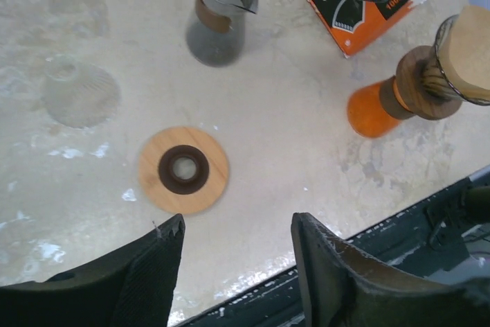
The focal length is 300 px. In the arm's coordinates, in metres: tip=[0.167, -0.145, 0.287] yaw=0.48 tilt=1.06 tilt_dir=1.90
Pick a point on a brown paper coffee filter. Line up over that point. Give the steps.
Brown paper coffee filter: at (482, 55)
Where the gripper would land: (203, 227)
Error right in the picture ≈ 0.264 m
Error up in the picture ≈ 0.172 m
Picture right, in the arm's axes = (cos(yaw), sin(yaw)) = (cos(0.48), sin(0.48)) = (0.887, 0.462)
Picture up, in the arm's axes = (-sin(yaw), cos(yaw)) = (-0.462, 0.887)
Move = error right * picture right + error up * picture up = 0.264 * (0.887, 0.462) + 0.172 * (-0.462, 0.887) = (0.155, 0.275) m
Goal = tip + move = (0.167, -0.145) + (0.155, 0.275) = (0.322, 0.130) m
Length of the move = sqrt(0.155^2 + 0.275^2) = 0.316 m
Lined up before moving (within 0.02 m)? 0.316 >= 0.02, so no
